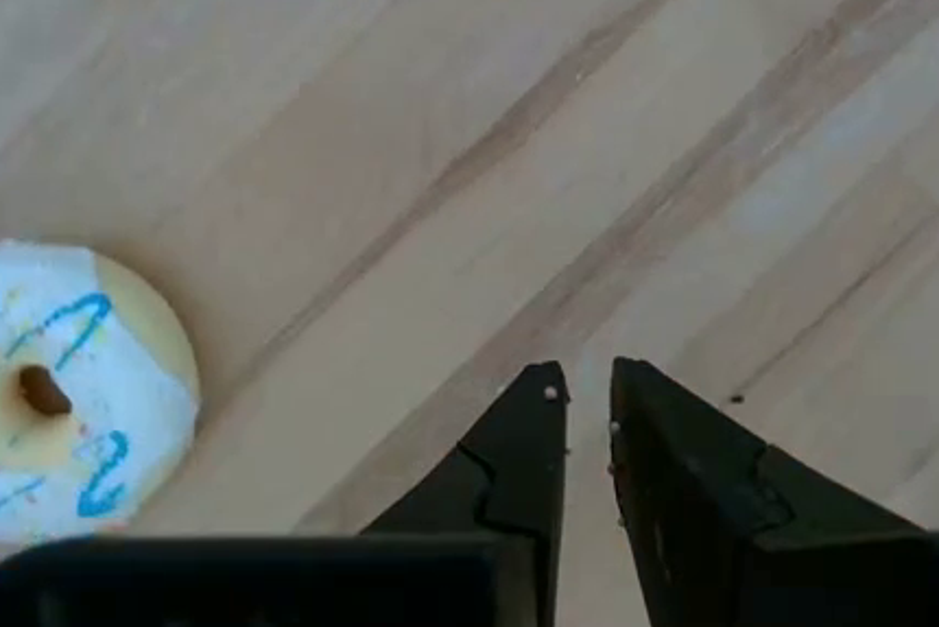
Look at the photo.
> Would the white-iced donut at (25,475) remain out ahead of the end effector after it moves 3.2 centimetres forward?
yes
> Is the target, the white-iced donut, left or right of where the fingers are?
left
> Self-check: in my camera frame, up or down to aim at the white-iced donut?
down
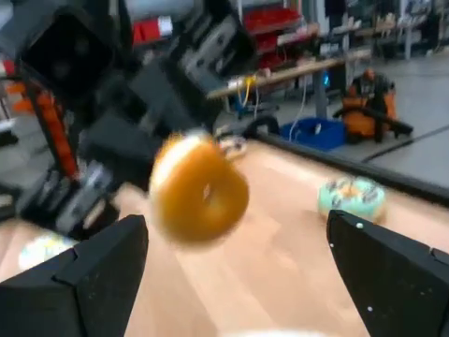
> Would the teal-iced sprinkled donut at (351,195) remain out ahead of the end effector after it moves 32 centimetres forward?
no
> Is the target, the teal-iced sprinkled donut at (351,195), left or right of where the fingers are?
right
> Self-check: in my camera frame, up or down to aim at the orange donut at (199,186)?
up
